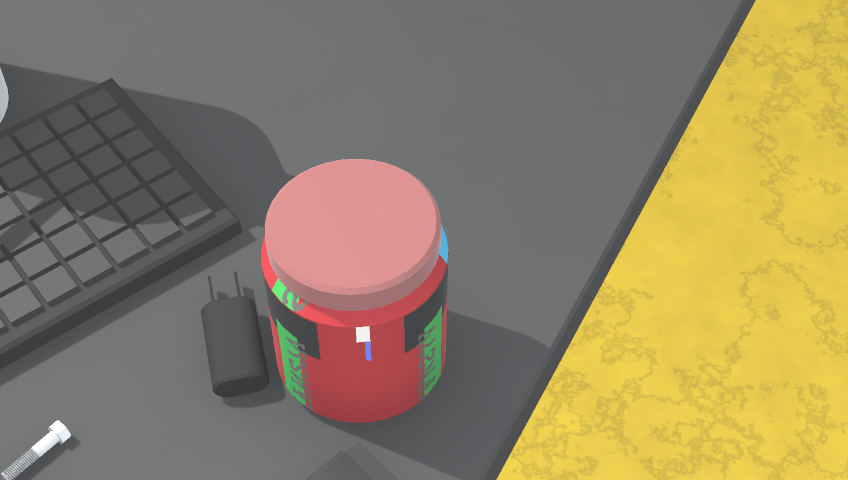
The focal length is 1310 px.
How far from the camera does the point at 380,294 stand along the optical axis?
1.721ft

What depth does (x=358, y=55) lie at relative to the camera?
0.75 m

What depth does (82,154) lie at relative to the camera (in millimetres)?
682

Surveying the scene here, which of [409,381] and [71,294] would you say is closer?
[409,381]

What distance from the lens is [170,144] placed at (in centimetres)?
69.0

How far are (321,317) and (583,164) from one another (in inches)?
8.66

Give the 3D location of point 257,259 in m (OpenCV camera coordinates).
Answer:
(-0.084, 0.010, 0.658)

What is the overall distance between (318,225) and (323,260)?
1.9 centimetres

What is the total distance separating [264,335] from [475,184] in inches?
5.59

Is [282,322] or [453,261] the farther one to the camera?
[453,261]

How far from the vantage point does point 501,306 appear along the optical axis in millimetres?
640

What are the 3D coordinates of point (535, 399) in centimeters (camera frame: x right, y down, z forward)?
(5.4, 7.7, 62.8)

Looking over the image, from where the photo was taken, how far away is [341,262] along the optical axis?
52.9cm

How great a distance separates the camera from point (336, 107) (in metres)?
0.72

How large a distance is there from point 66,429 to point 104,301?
0.234 feet

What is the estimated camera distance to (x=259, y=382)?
0.60 metres

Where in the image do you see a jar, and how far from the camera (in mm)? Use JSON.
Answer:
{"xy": [356, 289], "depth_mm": 521}

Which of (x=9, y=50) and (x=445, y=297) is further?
(x=9, y=50)
